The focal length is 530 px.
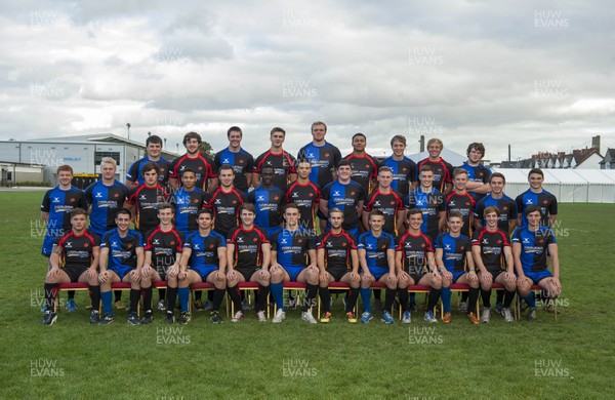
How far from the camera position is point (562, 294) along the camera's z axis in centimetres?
818

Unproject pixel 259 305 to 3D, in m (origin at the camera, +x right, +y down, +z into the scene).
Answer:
(-0.60, 1.32, 6.60)

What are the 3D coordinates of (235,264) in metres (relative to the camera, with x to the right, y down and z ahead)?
(-0.92, 0.82, 6.74)

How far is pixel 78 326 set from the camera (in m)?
6.13

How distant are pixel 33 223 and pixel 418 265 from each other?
1624cm

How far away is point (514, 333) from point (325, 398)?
2.95 meters

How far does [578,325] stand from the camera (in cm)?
636

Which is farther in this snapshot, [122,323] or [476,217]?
[476,217]

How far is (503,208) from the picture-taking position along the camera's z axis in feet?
24.0

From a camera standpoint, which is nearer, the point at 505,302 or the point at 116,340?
the point at 116,340

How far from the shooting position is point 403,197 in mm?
7402

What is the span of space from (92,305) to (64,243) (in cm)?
85

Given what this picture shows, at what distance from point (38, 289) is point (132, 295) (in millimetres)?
2654

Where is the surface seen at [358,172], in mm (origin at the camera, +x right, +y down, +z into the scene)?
(749, -401, 7777)

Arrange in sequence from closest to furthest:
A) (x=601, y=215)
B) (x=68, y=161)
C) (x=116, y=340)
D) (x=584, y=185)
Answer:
1. (x=116, y=340)
2. (x=601, y=215)
3. (x=584, y=185)
4. (x=68, y=161)

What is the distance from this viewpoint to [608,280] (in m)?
9.25

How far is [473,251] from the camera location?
6762 mm

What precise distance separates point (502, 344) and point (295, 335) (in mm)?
2227

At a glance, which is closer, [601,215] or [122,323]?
[122,323]

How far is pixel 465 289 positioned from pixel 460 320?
0.40 m

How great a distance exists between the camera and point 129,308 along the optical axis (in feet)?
22.3

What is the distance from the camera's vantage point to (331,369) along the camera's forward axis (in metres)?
4.77

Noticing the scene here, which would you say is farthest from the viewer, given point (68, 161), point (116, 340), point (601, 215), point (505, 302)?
point (68, 161)
